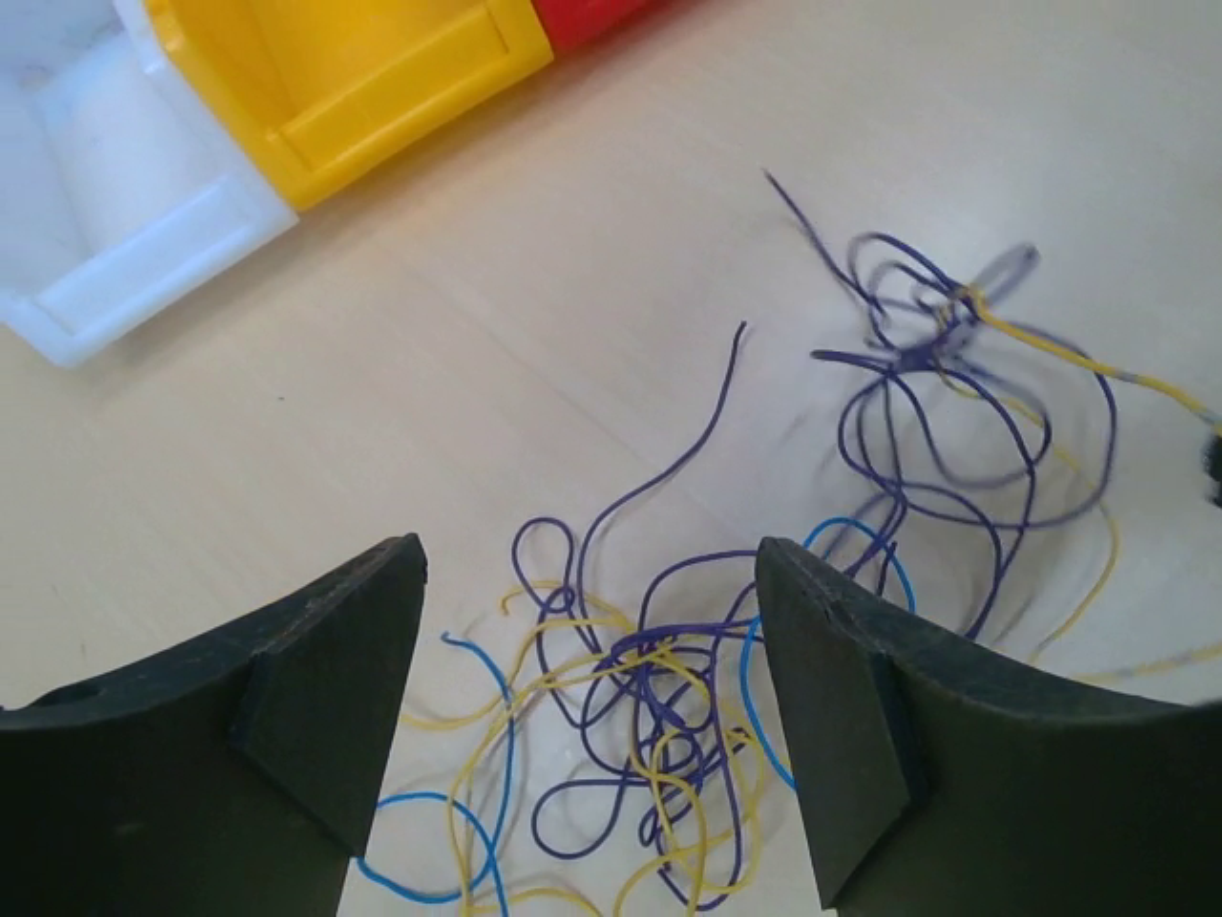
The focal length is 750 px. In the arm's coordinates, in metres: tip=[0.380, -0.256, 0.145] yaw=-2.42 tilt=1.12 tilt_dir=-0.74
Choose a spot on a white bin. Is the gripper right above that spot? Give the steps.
White bin: pixel (134, 199)
Spot straight below the gripper: (681, 587)
Gap right in the picture ≈ -0.254 m
Gap up in the picture ≈ 0.187 m
Picture right, in the arm's axes = (cos(yaw), sin(yaw)) = (cos(-2.42), sin(-2.42)) = (-0.751, -0.661)
Picture up, in the arm's axes = (-sin(yaw), cos(yaw)) = (0.661, -0.751)
Move = gap right · picture right + gap up · picture up = -0.254 · (-0.751, -0.661) + 0.187 · (0.661, -0.751) = (0.314, 0.027) m
New position = tip + move = (0.380, -0.256) + (0.314, 0.027) = (0.694, -0.229) m
Length of the move = √(0.314² + 0.027²) = 0.315 m
Lined up (within 0.02 m)? 0.315 ≥ 0.02, so no
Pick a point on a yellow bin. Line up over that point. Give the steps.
Yellow bin: pixel (371, 96)
Spot straight below the gripper: (681, 587)
Gap right in the picture ≈ -0.104 m
Gap up in the picture ≈ 0.183 m
Picture right, in the arm's axes = (cos(yaw), sin(yaw)) = (cos(-2.42), sin(-2.42)) = (-0.751, -0.661)
Picture up, in the arm's axes = (-sin(yaw), cos(yaw)) = (0.661, -0.751)
Move = gap right · picture right + gap up · picture up = -0.104 · (-0.751, -0.661) + 0.183 · (0.661, -0.751) = (0.199, -0.069) m
New position = tip + move = (0.380, -0.256) + (0.199, -0.069) = (0.579, -0.325) m
Length of the move = √(0.199² + (-0.069)²) = 0.211 m
Already lined up (within 0.02 m)? 0.211 ≥ 0.02, so no
